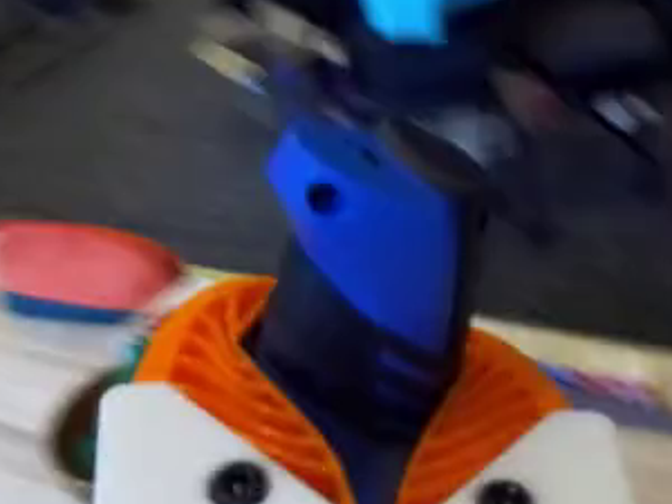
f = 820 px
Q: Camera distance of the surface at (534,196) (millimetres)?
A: It's roughly 2578 millimetres from the lens.
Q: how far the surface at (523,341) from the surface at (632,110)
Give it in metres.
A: 2.408 metres or so.
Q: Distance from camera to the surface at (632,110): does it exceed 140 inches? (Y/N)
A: N.
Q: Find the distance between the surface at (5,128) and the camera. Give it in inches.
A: The depth is 148.8 inches.
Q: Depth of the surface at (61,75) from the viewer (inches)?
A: About 168.6 inches.
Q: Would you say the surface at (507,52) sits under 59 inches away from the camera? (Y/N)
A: N.
